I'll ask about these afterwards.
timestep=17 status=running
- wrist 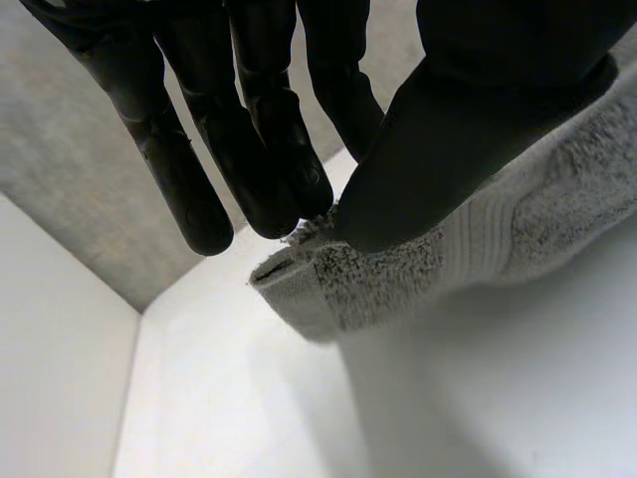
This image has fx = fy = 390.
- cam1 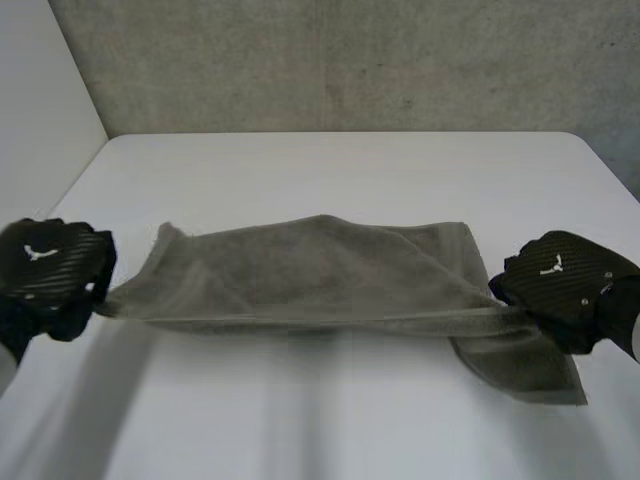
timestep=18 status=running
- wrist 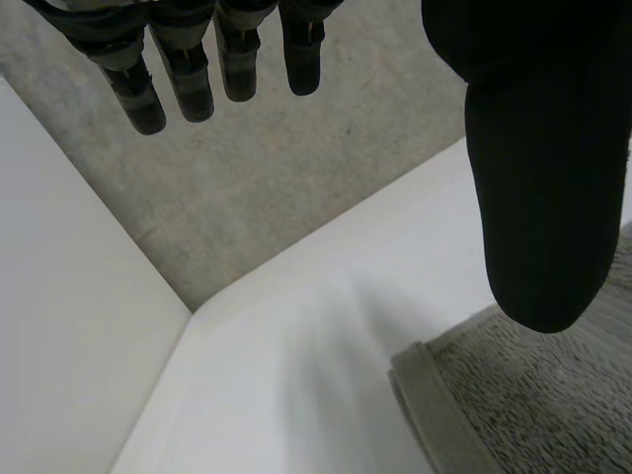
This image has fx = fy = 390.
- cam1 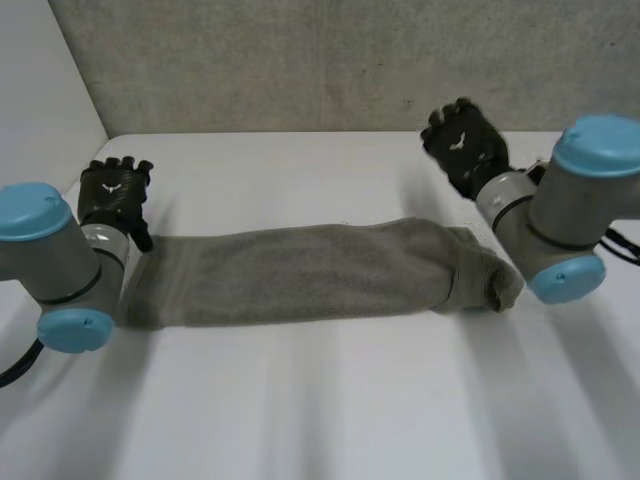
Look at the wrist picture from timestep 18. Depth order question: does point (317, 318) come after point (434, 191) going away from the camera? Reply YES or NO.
NO
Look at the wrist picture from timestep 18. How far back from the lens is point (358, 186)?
Roughly 0.591 m from the viewpoint.
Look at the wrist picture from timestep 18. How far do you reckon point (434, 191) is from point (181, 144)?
Just about 0.358 m.
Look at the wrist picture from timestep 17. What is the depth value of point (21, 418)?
It's 0.397 m away.
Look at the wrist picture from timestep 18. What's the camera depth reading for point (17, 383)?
Depth: 0.299 m.
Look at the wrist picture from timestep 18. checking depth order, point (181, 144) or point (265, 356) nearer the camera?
Point (265, 356) is nearer.
